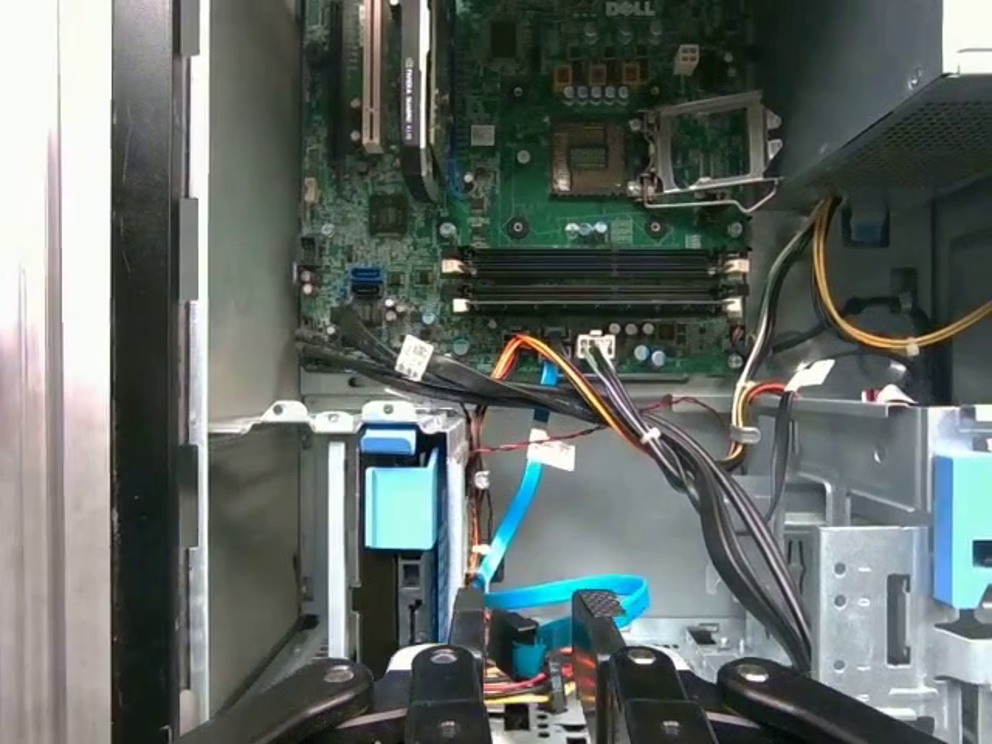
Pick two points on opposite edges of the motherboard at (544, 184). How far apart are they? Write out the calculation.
Actual size: about 24.8 cm
Endpoints: (304, 177), (770, 192)
Apparent size = sqrt((770 - 304)^2 + (192 - 177)^2) = 466 px
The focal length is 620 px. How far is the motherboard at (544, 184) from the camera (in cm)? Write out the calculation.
Depth = focal length * actual size / apparent size = 620 * 24.8 / 466 = 33.0 cm
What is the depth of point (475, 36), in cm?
33.9
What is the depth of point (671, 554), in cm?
35.2
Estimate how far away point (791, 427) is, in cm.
27.5
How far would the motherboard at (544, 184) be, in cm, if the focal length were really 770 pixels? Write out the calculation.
Depth = focal length * actual size / apparent size = 770 * 24.8 / 466 = 41.0 cm
